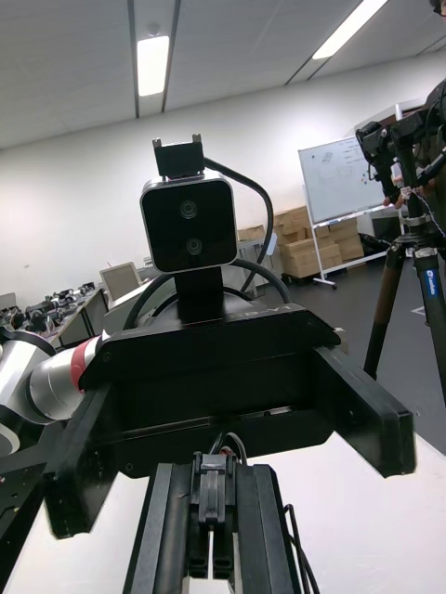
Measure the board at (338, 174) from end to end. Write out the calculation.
Actual size ≈ 82.7 cm
Edges: (330, 143), (349, 212)
Size in the image = √((349 − 330)² + (212 − 143)²) = 72 px
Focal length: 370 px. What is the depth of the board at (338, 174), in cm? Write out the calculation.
Distance from the camera = focal length × actual size / size in the image = 370 × 82.7 / 72 = 425.0 cm
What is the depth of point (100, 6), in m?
2.59
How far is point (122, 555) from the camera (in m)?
0.55
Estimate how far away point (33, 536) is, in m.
0.64
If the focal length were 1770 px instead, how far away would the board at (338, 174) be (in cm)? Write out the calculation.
Distance from the camera = focal length × actual size / size in the image = 1770 × 82.7 / 72 = 2033.0 cm
